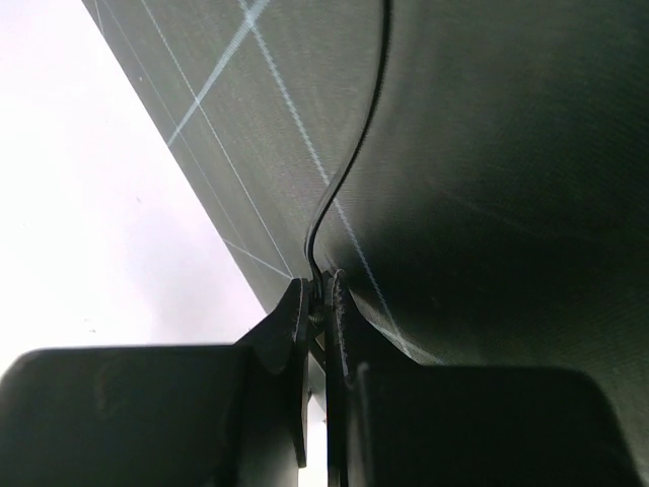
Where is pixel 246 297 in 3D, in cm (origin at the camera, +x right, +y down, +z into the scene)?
(-9.8, 6.8, 49.4)

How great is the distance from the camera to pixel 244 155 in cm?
17.5

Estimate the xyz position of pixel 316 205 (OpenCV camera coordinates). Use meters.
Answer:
(-0.003, -0.012, 0.130)

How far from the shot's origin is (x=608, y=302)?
0.184 feet

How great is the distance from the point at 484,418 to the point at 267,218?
0.579ft

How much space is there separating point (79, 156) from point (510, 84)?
45.1 centimetres

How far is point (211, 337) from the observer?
48.4 cm

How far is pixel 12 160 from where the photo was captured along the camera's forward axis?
380mm

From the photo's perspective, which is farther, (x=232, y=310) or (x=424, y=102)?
(x=232, y=310)

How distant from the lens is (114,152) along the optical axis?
413 mm

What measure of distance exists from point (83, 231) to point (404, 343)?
39.8 centimetres

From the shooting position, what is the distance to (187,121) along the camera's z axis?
0.243m

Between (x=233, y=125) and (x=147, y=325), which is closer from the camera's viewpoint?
(x=233, y=125)

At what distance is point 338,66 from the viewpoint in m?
0.080

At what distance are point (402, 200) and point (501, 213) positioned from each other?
2.6 centimetres

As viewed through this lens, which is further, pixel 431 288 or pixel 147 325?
pixel 147 325

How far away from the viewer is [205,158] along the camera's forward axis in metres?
0.258

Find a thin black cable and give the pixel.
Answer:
(309, 245)
